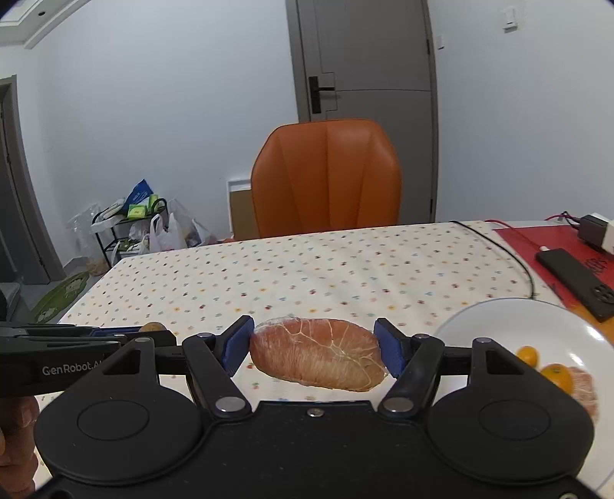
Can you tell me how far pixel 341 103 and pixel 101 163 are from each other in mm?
1829

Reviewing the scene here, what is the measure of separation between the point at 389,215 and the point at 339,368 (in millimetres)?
782

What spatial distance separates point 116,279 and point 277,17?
5.656ft

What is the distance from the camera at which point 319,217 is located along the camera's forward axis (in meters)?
0.98

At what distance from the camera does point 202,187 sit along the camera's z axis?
1819 mm

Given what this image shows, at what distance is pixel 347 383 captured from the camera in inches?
4.25

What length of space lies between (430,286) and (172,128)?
6.226 feet

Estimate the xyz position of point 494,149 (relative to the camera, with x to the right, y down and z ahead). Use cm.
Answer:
(80.5, -46.7, 104.5)

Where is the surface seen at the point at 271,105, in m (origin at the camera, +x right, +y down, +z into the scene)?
(-0.271, -0.908, 1.584)

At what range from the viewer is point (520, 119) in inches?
31.50

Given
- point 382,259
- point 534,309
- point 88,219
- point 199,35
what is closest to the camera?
point 534,309

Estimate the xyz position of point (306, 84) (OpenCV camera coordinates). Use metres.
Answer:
(-0.055, -1.011, 1.511)

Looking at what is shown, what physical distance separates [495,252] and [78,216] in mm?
2692

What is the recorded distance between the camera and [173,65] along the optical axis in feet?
4.60

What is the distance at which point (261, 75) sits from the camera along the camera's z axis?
1.49m

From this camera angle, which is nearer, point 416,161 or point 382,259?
point 382,259

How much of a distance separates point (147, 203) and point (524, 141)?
2.14 metres

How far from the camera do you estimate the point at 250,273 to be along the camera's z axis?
1.307 ft

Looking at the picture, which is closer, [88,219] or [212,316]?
[212,316]

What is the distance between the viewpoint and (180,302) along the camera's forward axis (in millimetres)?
351

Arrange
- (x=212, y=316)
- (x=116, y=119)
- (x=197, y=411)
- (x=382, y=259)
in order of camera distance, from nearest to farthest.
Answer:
1. (x=197, y=411)
2. (x=212, y=316)
3. (x=382, y=259)
4. (x=116, y=119)

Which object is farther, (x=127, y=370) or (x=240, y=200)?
(x=240, y=200)

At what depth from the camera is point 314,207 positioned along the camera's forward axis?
965 millimetres
